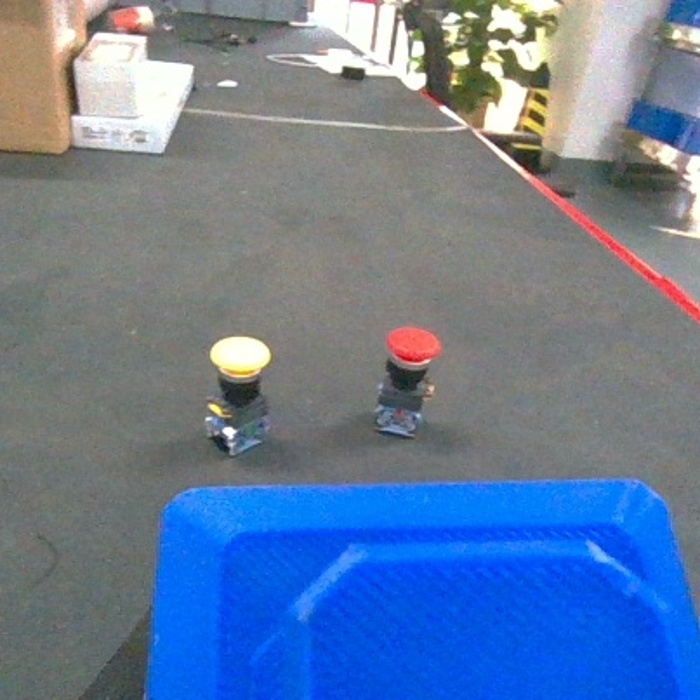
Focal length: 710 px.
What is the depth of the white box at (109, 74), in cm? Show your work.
Actual size ≈ 8.8 cm
Opposite edges: (75, 74), (136, 74)
Size in pixels = 136 - 75 = 61 px
Distance from the camera = focal length × actual size / size in pixels = 710 × 8.8 / 61 = 102.4 cm
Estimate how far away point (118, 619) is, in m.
0.388
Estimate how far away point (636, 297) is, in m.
0.849
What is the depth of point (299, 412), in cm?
56.4
